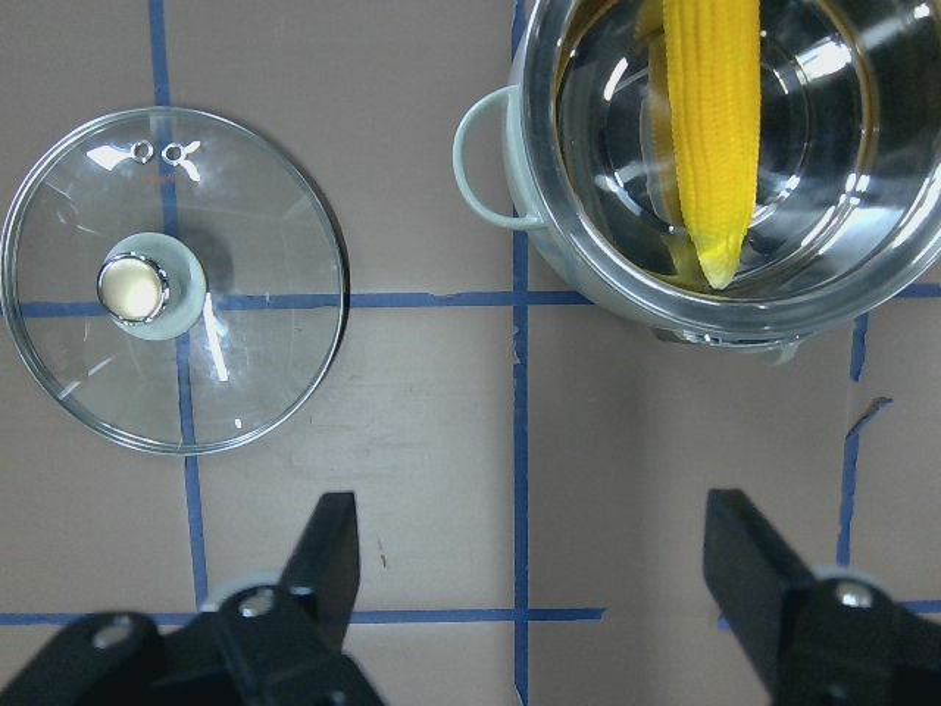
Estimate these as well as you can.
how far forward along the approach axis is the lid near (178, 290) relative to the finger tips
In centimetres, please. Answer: 27.4 cm
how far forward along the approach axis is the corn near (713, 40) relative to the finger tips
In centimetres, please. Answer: 24.6 cm
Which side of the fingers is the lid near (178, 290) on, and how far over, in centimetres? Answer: left by 20.7 cm
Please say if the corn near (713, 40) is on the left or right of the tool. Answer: right
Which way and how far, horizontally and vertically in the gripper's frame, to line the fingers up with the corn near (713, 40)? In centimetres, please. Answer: right by 10.6 cm, up by 15.7 cm
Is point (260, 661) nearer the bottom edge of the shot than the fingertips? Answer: yes
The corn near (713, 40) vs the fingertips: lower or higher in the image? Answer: higher
